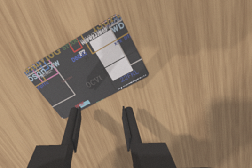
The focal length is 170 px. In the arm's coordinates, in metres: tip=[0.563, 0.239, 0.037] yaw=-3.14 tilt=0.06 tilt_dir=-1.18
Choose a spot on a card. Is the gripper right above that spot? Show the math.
Card: at (89, 67)
Where the gripper would land: (102, 100)
Offset right in the picture ~ -0.010 m
Offset up in the picture ~ 0.029 m
Picture right, in the arm's axes = (cos(yaw), sin(yaw)) = (cos(-3.14), sin(-3.14)) = (-1.000, -0.002)
Picture up, in the arm's axes = (-sin(yaw), cos(yaw)) = (0.002, -1.000)
Move = offset right * picture right + offset up * picture up = -0.010 * (-1.000, -0.002) + 0.029 * (0.002, -1.000) = (0.010, -0.029) m
New position = tip + move = (0.563, 0.239) + (0.010, -0.029) = (0.573, 0.210) m
Length of the move = sqrt(0.010**2 + (-0.029)**2) = 0.031 m
Lined up (within 0.02 m)? 0.031 >= 0.02, so no
